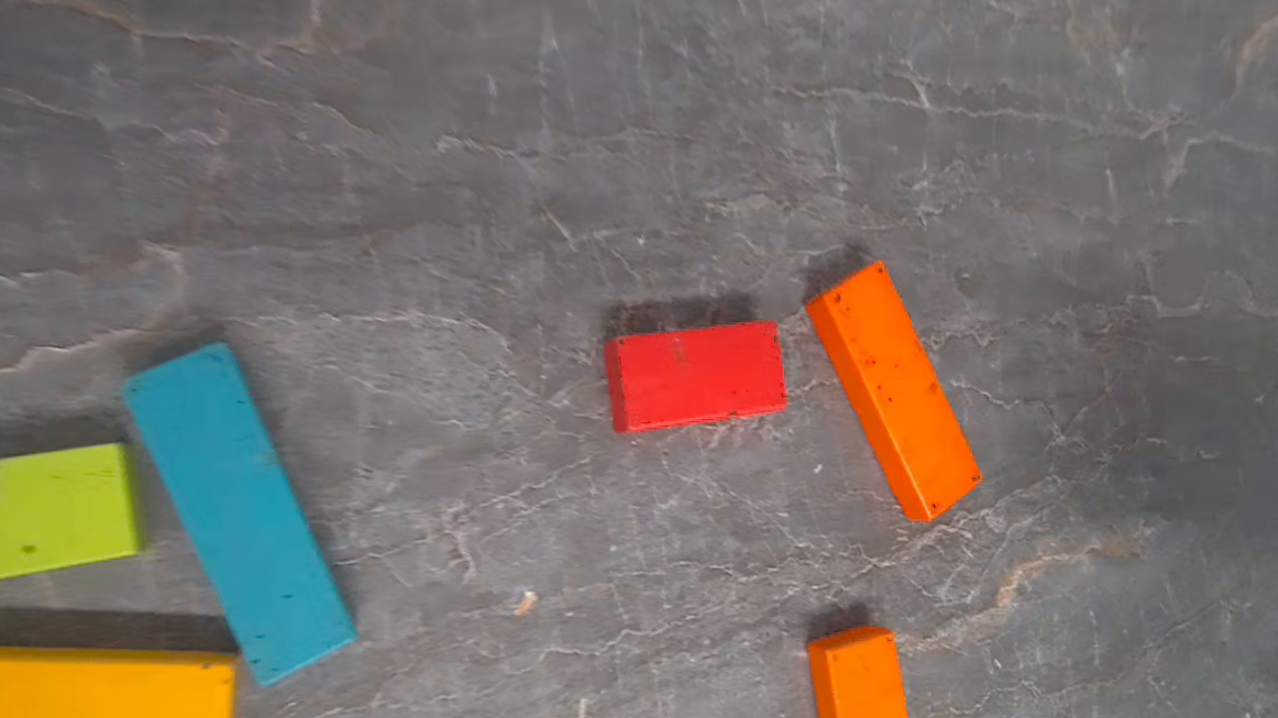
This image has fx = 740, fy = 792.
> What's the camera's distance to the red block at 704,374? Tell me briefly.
About 251 millimeters.
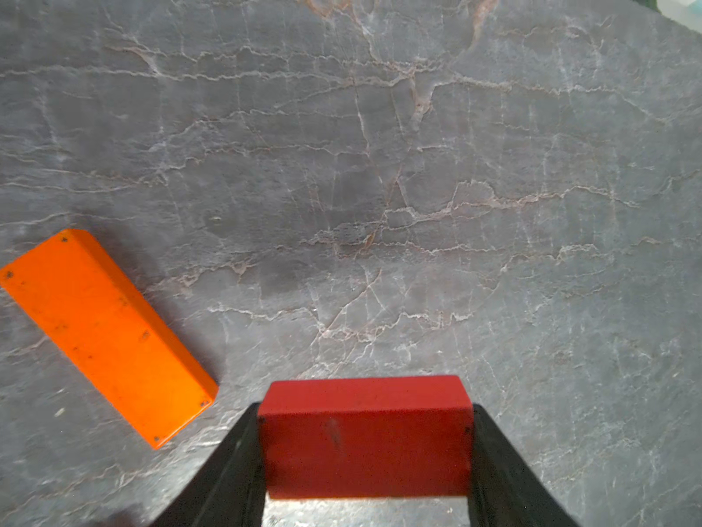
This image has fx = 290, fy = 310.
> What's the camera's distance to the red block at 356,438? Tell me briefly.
About 77 millimeters.
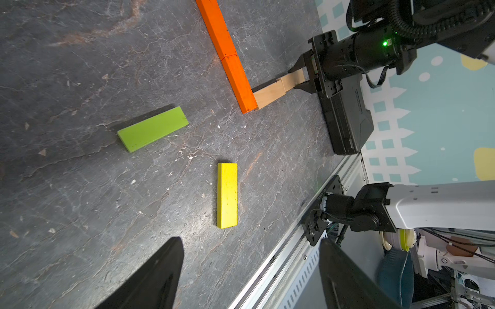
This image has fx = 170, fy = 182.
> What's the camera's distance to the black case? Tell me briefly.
About 447 millimeters.
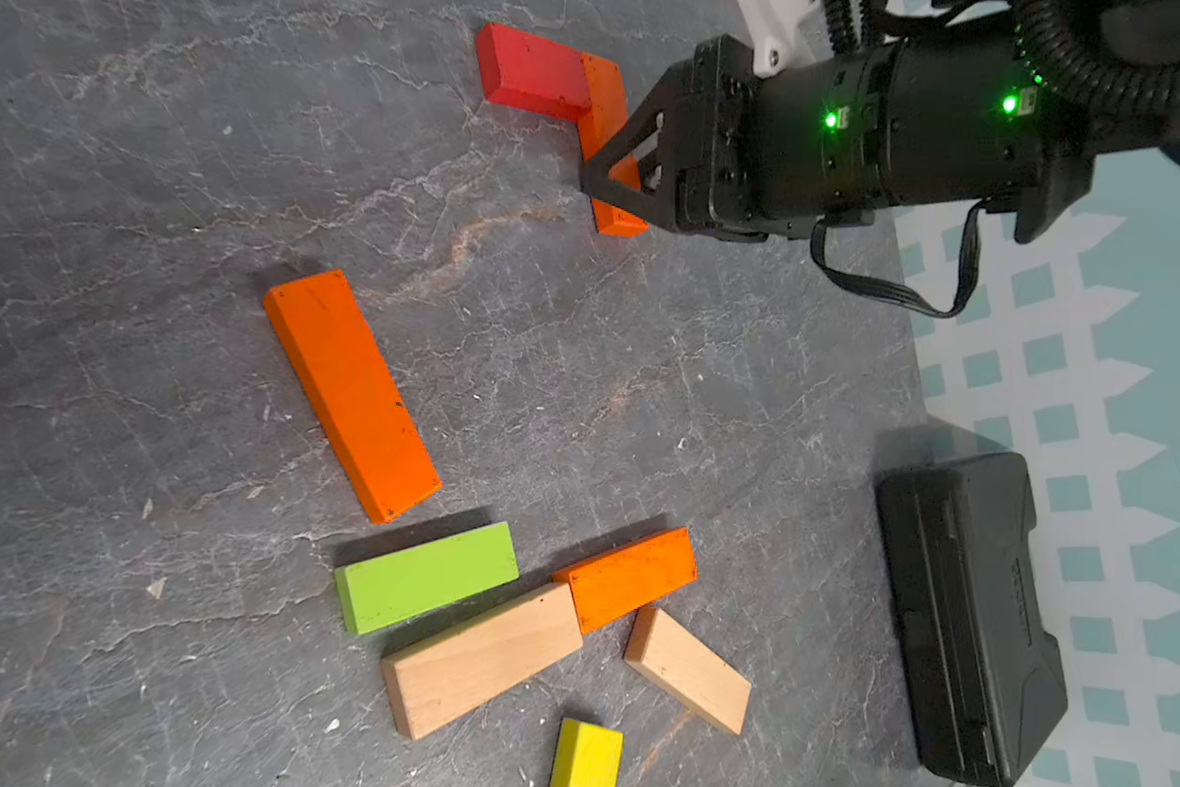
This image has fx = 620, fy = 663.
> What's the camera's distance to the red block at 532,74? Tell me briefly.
About 311 millimeters.
